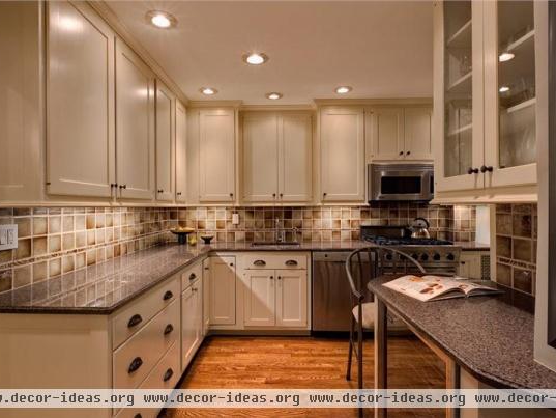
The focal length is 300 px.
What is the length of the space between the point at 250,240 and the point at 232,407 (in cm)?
183

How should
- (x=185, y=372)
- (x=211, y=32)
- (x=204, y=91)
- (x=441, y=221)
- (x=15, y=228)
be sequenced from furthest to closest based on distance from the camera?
(x=441, y=221) → (x=204, y=91) → (x=185, y=372) → (x=211, y=32) → (x=15, y=228)

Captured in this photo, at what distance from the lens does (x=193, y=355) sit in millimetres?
2448

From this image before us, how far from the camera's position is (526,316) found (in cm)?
100

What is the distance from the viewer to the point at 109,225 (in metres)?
2.28

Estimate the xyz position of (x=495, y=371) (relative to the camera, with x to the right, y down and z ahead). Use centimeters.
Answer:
(49, 37, 68)

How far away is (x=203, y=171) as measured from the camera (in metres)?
3.28

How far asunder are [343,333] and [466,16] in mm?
2679

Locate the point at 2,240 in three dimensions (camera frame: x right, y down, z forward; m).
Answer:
(-1.26, 0.14, 1.39)

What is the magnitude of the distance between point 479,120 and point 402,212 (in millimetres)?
2507

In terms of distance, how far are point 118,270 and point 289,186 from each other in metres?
1.95

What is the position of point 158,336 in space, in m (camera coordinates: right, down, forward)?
(-0.69, 0.74, 1.75)

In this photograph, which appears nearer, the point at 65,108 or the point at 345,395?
the point at 65,108

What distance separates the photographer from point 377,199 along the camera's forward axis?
10.4ft

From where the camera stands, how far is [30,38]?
120 centimetres

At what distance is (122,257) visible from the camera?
7.79ft

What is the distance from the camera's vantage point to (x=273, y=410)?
6.39 ft

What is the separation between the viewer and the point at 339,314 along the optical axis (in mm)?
2927

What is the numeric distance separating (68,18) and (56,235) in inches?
44.3

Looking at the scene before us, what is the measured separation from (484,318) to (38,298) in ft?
5.71

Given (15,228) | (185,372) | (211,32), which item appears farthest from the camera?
(185,372)

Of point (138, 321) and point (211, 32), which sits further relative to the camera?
point (211, 32)

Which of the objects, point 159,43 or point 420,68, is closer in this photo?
point 159,43
